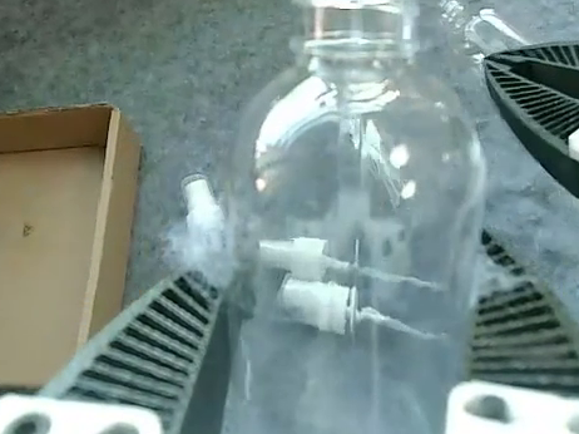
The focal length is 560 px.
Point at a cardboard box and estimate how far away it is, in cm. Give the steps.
Pixel: (35, 254)
Endpoints: (9, 114), (9, 385)
Span in the image = 385 - 114 = 271 px
True span: about 15.5 cm
Depth = focal length * true span / span in the image = 560 * 15.5 / 271 = 32.0 cm
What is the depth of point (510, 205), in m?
0.316
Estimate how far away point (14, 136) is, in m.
0.360
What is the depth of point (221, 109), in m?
0.375
